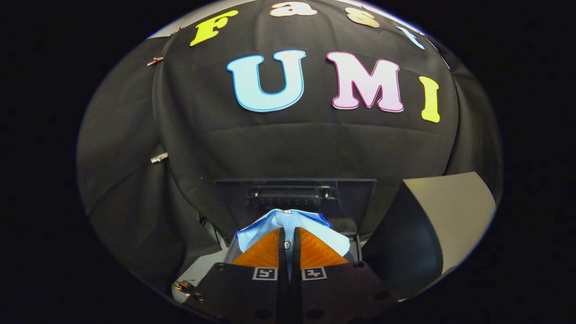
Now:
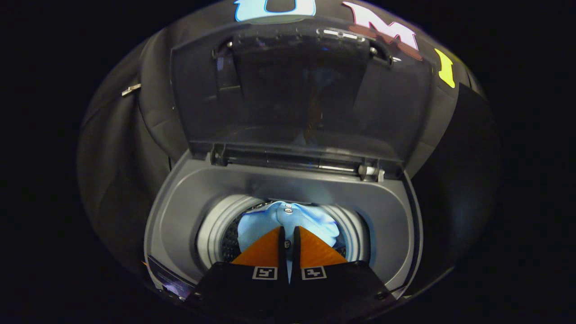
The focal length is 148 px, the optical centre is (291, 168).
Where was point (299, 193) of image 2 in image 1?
hidden
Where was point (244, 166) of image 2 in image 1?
hidden
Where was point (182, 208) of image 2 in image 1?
hidden
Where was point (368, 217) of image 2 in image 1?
hidden
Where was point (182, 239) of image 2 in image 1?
hidden
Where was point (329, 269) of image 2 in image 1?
on the gripper
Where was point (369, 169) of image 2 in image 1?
hidden
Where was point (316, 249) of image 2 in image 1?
on the gripper
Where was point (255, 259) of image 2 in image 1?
on the gripper
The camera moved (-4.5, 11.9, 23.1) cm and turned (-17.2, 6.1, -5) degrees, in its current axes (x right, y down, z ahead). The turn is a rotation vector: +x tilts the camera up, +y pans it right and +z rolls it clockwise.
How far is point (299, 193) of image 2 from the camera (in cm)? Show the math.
Match in image 1: hidden, so can't triangulate
Depth by eye ≈ 20.8 cm
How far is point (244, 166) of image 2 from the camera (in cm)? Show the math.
Match in image 1: hidden, so can't triangulate
Depth by eye ≈ 19.9 cm
